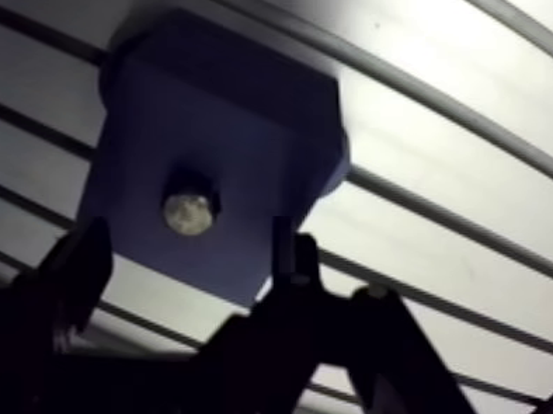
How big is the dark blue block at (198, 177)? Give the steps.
True span ≈ 9.6 cm
Edge pixels: (156, 270), (259, 46)
Apparent span = √((259 - 156)² + (270 - 46)²) = 247 px
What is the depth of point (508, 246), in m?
0.274
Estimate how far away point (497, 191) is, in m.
0.249
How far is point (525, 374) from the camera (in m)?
0.317
